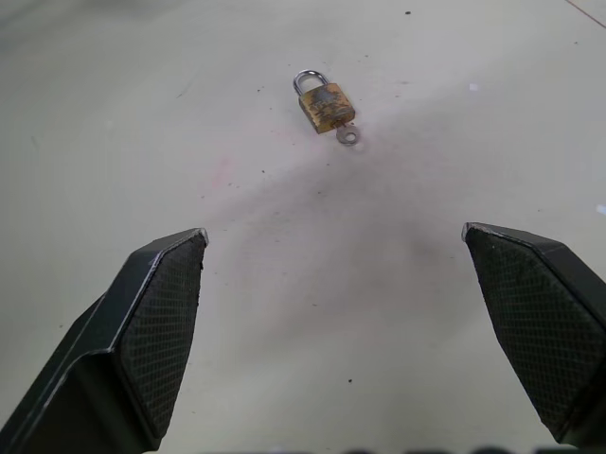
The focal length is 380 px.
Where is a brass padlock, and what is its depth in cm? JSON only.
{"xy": [325, 104], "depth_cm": 20.3}
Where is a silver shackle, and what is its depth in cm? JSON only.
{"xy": [308, 73], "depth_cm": 22.6}
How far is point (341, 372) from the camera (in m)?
0.140
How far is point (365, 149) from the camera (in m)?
0.199
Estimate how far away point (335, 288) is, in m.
0.163
